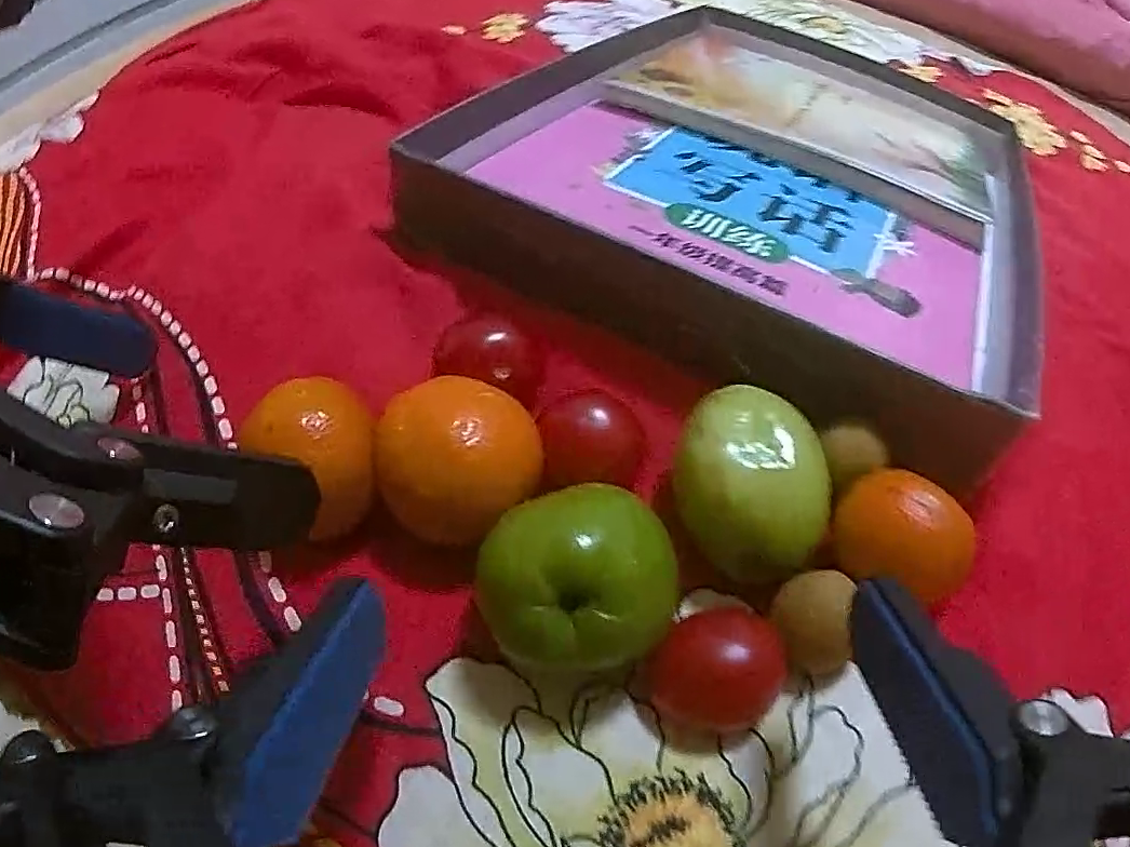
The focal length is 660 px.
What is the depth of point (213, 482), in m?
0.096
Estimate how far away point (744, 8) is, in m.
0.474
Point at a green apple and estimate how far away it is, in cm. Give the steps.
Location: (577, 579)
Endpoints: (475, 593), (677, 571)
Span in the image = √((677 − 475)² + (593 − 571)²) = 203 px
Actual span ≈ 4.0 cm
Distance from the camera = focal length × actual span / span in the image = 660 × 4.0 / 203 = 13.0 cm
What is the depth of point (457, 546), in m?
0.148
